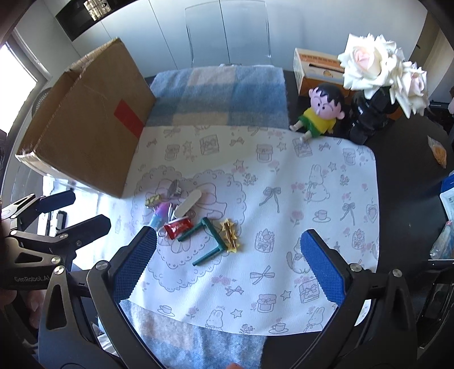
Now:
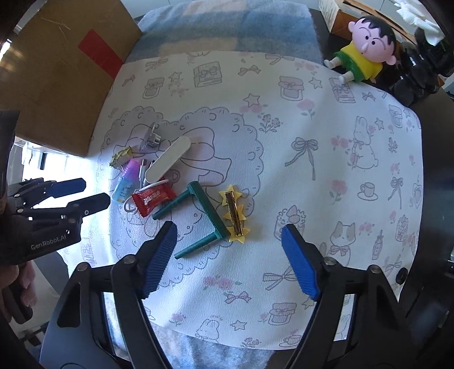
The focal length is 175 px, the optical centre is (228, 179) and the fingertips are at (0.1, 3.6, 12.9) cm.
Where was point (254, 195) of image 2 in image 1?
[241, 224]
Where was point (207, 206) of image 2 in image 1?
[213, 231]
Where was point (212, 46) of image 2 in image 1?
[211, 120]
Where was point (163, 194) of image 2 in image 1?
[185, 225]
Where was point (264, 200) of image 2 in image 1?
[247, 226]
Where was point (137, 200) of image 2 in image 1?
[167, 229]
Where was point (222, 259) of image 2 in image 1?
[223, 264]
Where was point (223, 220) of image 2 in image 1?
[223, 239]
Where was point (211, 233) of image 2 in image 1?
[216, 247]
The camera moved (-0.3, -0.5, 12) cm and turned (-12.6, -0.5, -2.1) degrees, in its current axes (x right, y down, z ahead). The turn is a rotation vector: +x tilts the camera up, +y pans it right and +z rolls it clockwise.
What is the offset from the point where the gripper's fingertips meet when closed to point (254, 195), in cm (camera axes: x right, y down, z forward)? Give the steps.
Same point in image 1: (241, 224)
Lens distortion: too large to triangulate
Depth by eye ~ 17.4 cm
Right of the camera = (x - centre x) * depth / focal length = (254 - 228) * 17.4 / 175 = 2.6 cm
Down from the camera = (y - centre y) * depth / focal length = (195 - 179) * 17.4 / 175 = 1.6 cm
Offset = (right, down, depth) - fingertips = (2.6, 1.6, 17.4) - (0.1, 3.6, 12.9) = (2.5, -2.0, 4.5) cm
Would closing now pinch that exact spot? no
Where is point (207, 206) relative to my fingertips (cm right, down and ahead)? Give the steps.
Same point in image 1: (213, 231)
Lens distortion: too large to triangulate
Depth by eye ~ 17.1 cm
Right of the camera = (x - centre x) * depth / focal length = (207 - 228) * 17.1 / 175 = -2.1 cm
Down from the camera = (y - centre y) * depth / focal length = (206 - 179) * 17.1 / 175 = 2.6 cm
Offset = (right, down, depth) - fingertips = (-2.1, 2.6, 17.1) - (0.1, 3.6, 12.9) = (-2.2, -1.0, 4.2) cm
Would closing now pinch that exact spot? no
